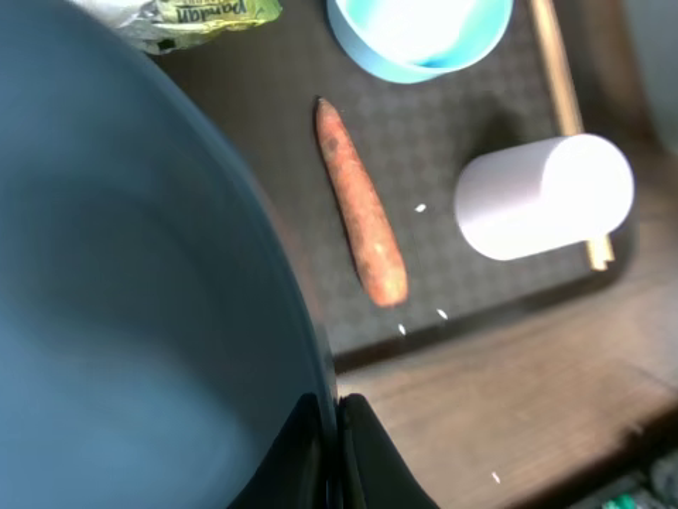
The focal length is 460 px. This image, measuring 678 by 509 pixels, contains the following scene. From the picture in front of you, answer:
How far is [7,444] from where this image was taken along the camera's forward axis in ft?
0.45

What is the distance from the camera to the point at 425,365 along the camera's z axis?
311mm

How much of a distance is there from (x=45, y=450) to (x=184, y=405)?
50 mm

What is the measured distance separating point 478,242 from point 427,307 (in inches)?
2.23

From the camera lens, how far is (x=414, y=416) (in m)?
0.31

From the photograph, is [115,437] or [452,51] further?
[452,51]

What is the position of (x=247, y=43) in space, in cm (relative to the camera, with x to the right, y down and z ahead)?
(-5.8, -13.4, 28.8)

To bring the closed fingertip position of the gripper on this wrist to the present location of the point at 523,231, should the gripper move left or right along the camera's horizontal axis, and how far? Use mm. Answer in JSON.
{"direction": "right", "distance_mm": 113}

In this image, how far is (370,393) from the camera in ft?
0.98

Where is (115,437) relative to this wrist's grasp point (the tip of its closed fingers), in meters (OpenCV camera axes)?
(-0.062, 0.020, 0.036)

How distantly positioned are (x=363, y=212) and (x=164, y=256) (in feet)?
0.59

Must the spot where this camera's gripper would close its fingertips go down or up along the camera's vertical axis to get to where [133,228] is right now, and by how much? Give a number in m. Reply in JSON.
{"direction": "up", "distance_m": 0.041}

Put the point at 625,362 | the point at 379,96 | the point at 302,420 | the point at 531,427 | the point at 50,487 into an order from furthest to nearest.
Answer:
the point at 625,362 → the point at 531,427 → the point at 379,96 → the point at 50,487 → the point at 302,420

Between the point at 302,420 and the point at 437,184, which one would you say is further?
the point at 437,184

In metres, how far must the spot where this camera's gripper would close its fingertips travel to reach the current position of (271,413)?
0.02

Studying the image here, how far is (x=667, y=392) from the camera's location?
370 mm

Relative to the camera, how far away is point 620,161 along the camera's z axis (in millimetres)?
256

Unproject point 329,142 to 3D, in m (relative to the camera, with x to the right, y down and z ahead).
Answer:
(-0.006, -0.070, 0.288)

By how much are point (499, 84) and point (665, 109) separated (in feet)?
0.49

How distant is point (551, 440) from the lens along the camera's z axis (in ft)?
1.11

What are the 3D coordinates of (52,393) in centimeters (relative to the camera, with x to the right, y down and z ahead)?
(-8.6, 4.2, 13.4)

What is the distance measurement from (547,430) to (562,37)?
0.30 m

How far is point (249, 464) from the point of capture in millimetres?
117

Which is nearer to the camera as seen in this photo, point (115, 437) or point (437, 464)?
point (115, 437)

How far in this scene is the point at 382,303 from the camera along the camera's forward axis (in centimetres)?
28.6

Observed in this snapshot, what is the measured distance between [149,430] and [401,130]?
0.25 m

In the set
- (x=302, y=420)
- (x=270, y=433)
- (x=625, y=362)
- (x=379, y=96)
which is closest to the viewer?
(x=302, y=420)
